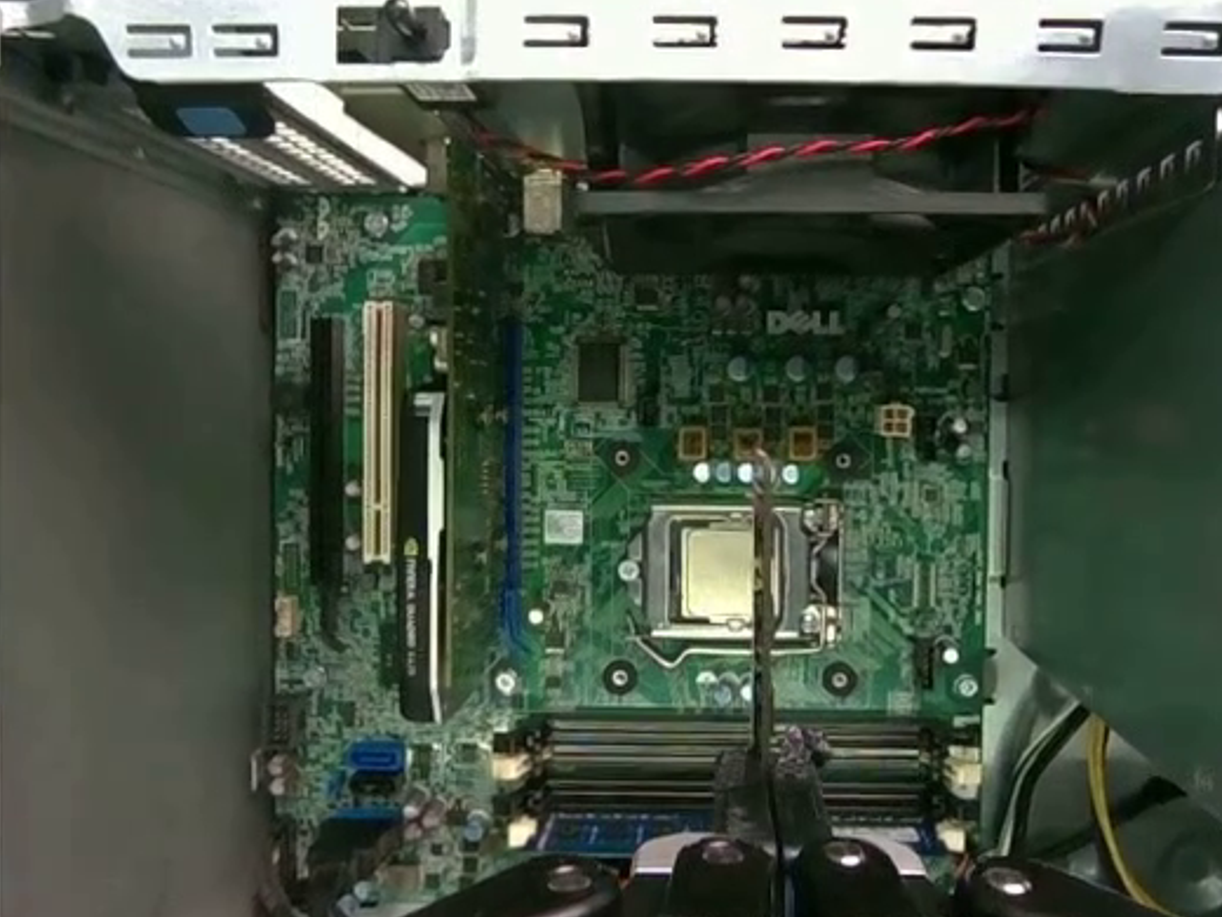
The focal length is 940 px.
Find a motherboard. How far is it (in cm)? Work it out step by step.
Location: (529, 433)
Edge pixels: (277, 531), (984, 536)
Size in the image = sqrt((984 - 277)^2 + (536 - 531)^2) = 707 px
Physical size ≈ 24.3 cm
Depth = focal length * physical size / size in the image = 940 * 24.3 / 707 = 32.3 cm
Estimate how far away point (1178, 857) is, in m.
0.331
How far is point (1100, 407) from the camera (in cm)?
24.7
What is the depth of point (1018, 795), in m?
0.316
